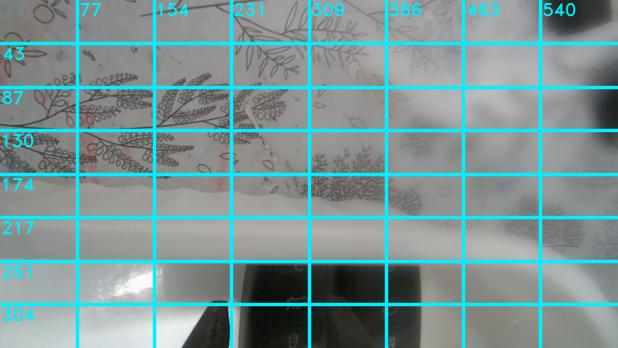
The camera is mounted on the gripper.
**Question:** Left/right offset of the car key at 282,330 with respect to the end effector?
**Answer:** Close to 3mm to the right.

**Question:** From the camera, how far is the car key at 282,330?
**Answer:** Estimated at 99mm.

